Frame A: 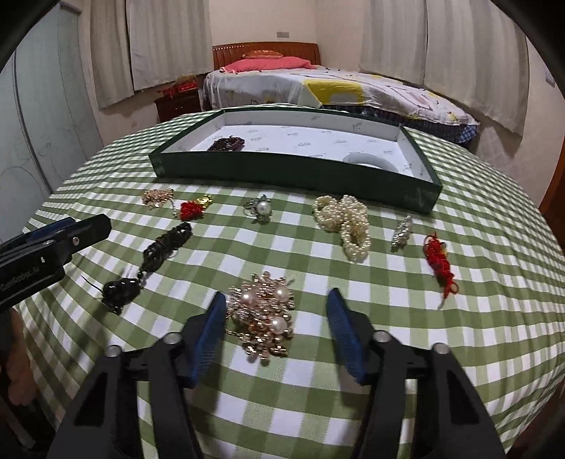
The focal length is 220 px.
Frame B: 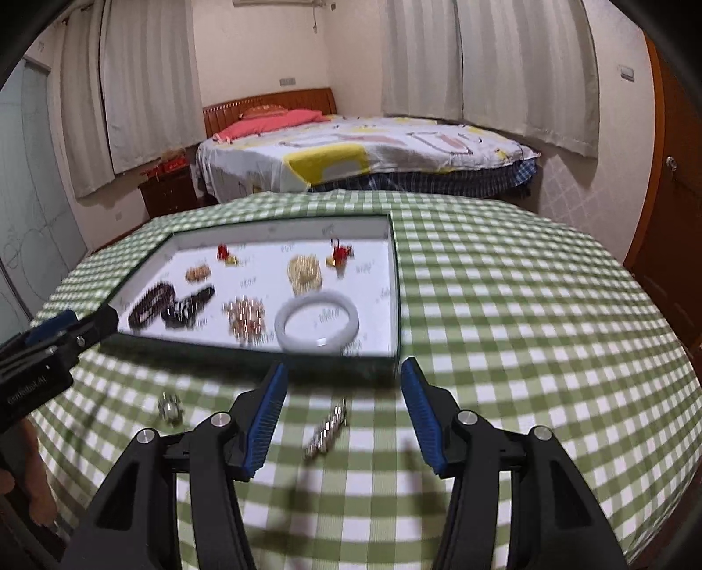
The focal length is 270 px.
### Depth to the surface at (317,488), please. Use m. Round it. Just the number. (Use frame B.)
0.12

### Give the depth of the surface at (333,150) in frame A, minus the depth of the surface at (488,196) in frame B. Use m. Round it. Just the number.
-0.74

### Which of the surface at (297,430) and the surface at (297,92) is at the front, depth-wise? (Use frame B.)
surface at (297,430)

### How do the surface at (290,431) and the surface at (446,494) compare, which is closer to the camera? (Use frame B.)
surface at (446,494)

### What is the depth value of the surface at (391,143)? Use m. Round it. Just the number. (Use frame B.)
0.67

